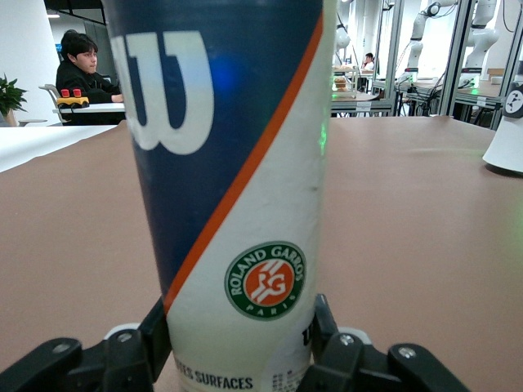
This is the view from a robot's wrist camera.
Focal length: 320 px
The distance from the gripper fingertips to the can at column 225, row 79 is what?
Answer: Around 12.8 cm, I'd say.
